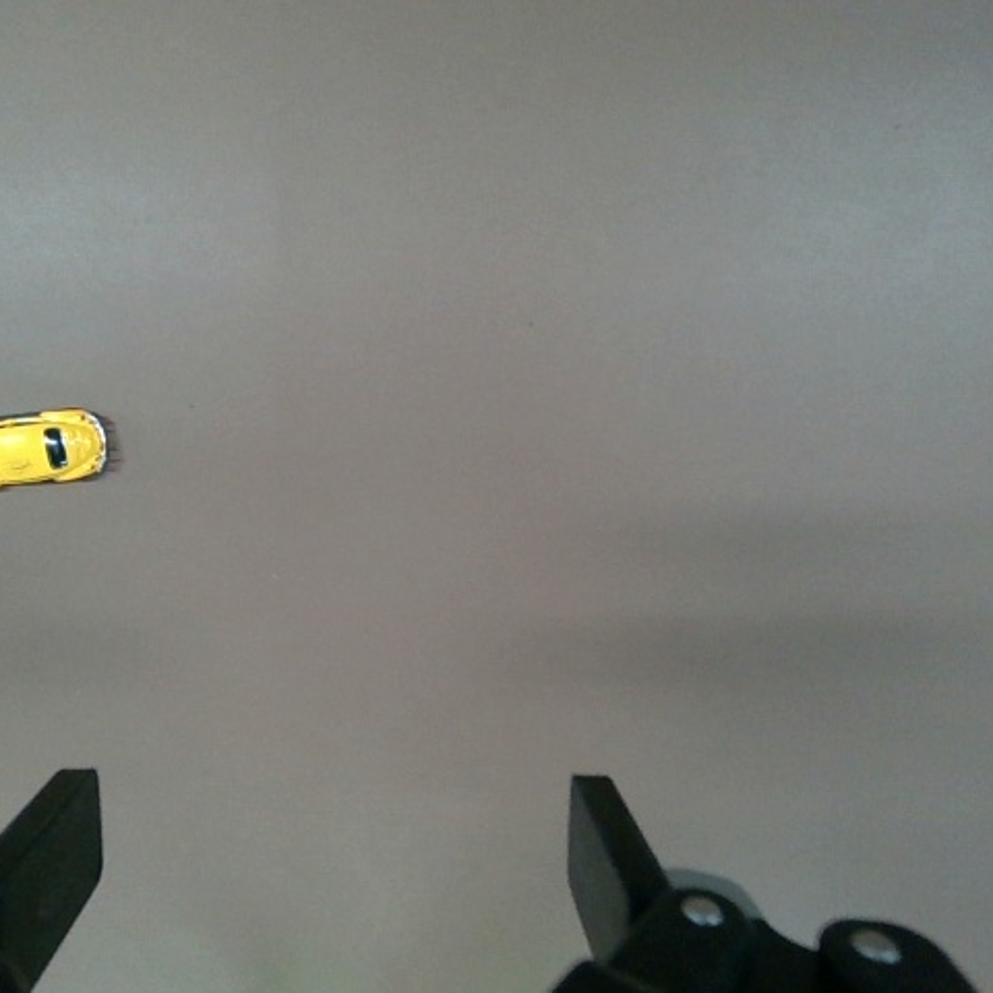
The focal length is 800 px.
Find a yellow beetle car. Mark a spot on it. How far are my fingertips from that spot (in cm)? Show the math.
Where the fingertips would meet: at (341, 791), depth: about 16.4 cm
Yellow beetle car: at (42, 445), depth: about 49.9 cm
Forward = object depth - fingertip depth = 49.9 - 16.4 = 33.5 cm
Right of the fingertips: about -20.9 cm
Down from the fingertips: about -9.3 cm
Total distance = sqrt(forward^2 + right^2 + down^2) = sqrt(33.5^2 + (-20.9)^2 + (-9.3)^2) = 40.6 cm
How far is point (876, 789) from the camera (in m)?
0.547
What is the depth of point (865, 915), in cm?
56.2
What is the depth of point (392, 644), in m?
0.546
